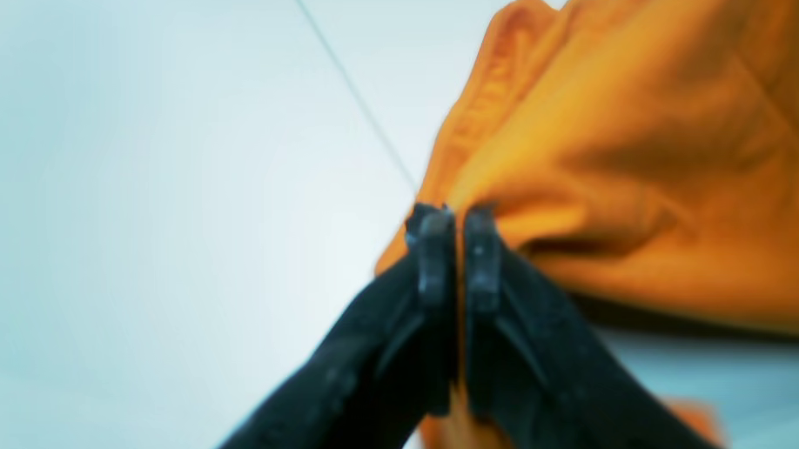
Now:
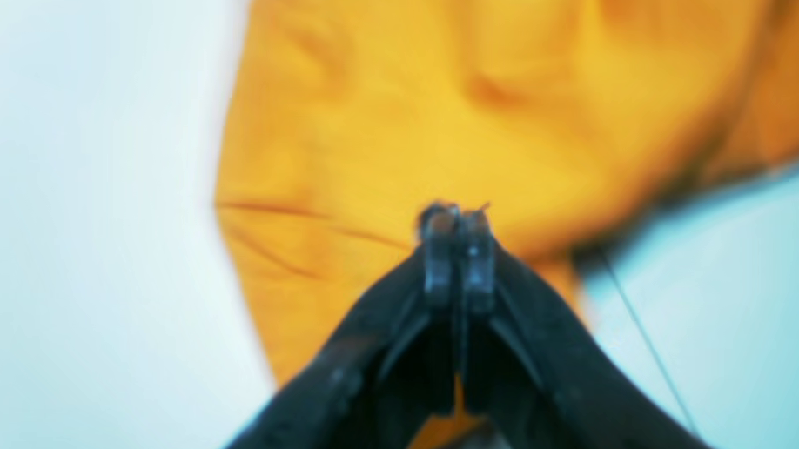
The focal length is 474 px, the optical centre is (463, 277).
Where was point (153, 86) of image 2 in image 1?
[89, 368]
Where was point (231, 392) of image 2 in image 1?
out of view
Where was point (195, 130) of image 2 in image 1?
[135, 419]
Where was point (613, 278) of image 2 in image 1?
out of view
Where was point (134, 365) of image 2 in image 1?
out of view
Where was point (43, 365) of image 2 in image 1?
out of view
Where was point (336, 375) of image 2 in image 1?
on the gripper
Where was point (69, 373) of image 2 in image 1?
out of view
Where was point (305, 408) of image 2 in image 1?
on the gripper
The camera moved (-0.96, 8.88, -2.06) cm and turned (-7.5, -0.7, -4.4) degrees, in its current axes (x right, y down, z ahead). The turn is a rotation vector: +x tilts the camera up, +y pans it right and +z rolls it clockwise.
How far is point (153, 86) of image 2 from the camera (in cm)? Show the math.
In image 1: (89, 368)
Lens distortion: small
With the camera's turn undone = (89, 368) rotated by (7.5, 0.7, 4.4) degrees = (99, 276)
Parallax in y = 276 − 86 = 190 px
Pixels from centre = 276 − 277 = -1 px
Depth = (focal length × move down − pixels from centre × move ahead) / parallax = (474 × 8.88 − (-1) × (-2.06)) / 190 = (4209.12 − 2.06) / 190 = 4207.06 / 190 = 22.1 cm
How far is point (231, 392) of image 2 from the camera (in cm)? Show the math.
In image 1: out of view, so can't triangulate
Depth by eye ≈ 19.6 cm
